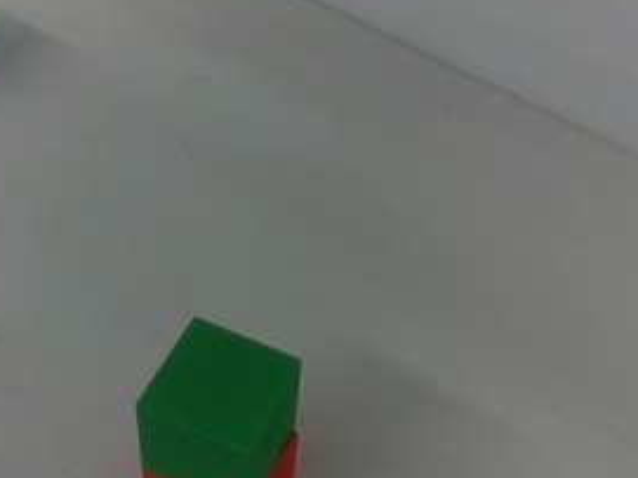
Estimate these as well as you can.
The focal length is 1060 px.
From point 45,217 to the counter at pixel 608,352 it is 31.7 centimeters.
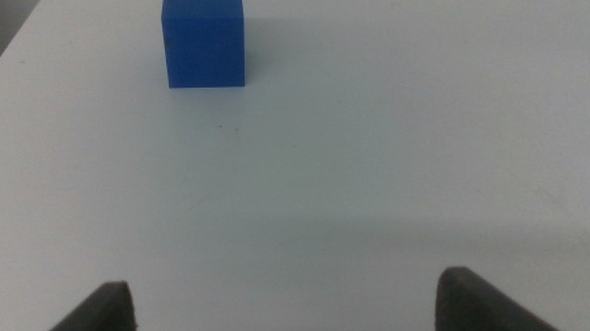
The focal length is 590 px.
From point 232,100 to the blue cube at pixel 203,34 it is 4.5 centimeters.
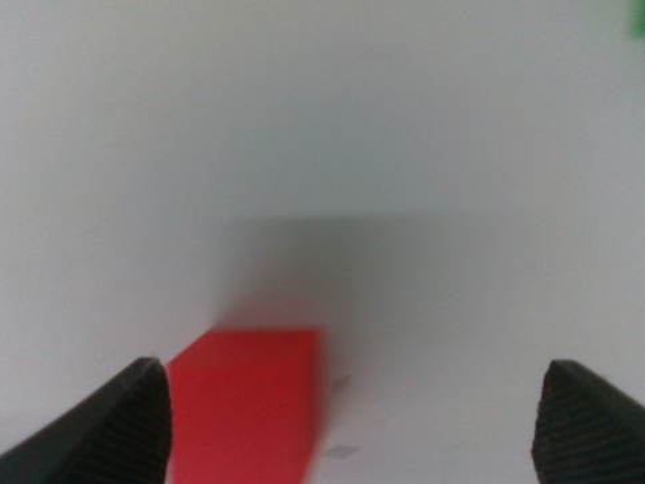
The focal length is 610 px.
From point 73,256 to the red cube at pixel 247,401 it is 11.8 centimeters.
